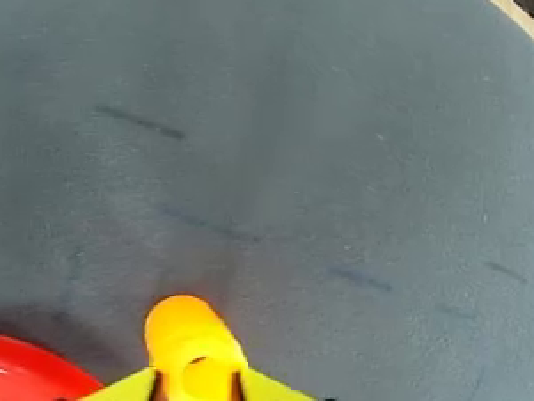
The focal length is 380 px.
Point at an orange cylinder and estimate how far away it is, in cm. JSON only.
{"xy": [196, 355], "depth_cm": 10.9}
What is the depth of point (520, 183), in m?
0.17
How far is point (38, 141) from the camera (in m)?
0.15
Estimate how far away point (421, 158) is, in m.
0.16
